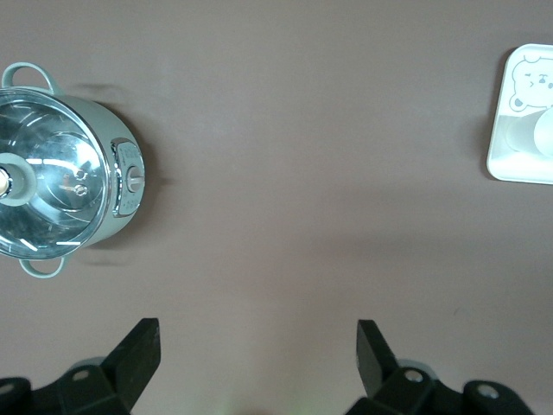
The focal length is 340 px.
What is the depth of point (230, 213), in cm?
60.9
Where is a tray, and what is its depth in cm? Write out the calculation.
Location: (508, 161)
Edges: (519, 47), (519, 181)
Apparent size = 181 − 47 = 134 px
Real size ≈ 22.1 cm
Depth = focal length × real size ÷ apparent size = 340 × 22.1 ÷ 134 = 56.1 cm
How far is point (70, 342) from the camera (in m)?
0.664
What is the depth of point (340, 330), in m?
0.646
